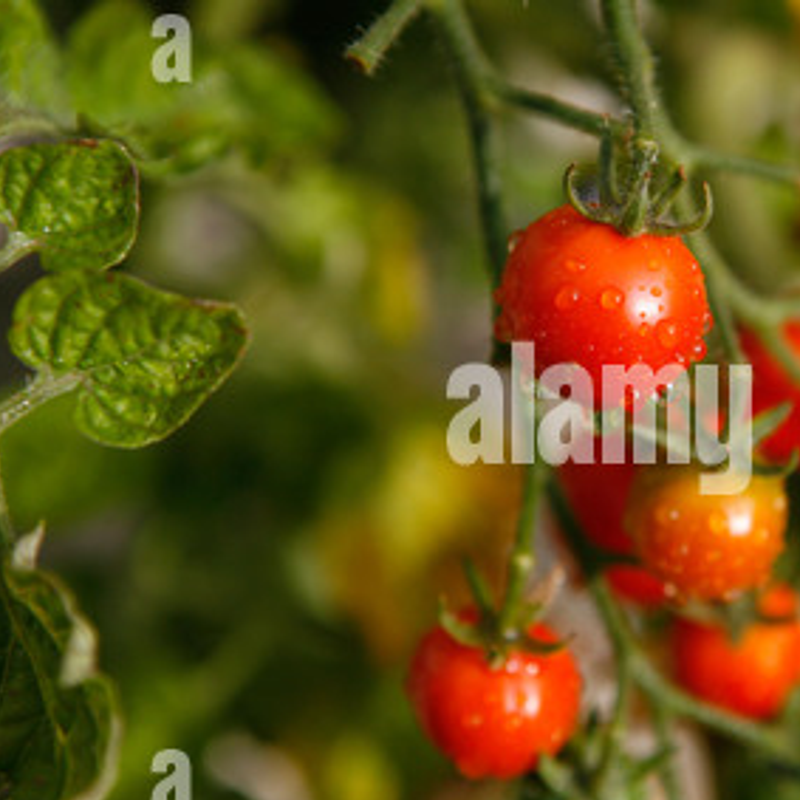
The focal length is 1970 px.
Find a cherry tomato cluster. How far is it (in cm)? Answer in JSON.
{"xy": [651, 501], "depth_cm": 27.9}
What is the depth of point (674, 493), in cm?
27.6
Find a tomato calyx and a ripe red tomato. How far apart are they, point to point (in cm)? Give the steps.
Tomato calyx: at (634, 190), depth: about 24.1 cm
Ripe red tomato: at (603, 301), depth: about 24.1 cm
Offset in the image plane: about 1.4 cm
Depth offset = 24.1 - 24.1 = 0.0 cm
Straight-line distance = sqrt(offset in the image plane^2 + depth offset^2) = sqrt(1.4^2 + 0.0^2) = 1.4 cm
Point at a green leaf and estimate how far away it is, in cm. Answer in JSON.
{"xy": [128, 351], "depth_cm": 26.0}
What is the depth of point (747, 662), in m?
0.32
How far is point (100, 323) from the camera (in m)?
0.26
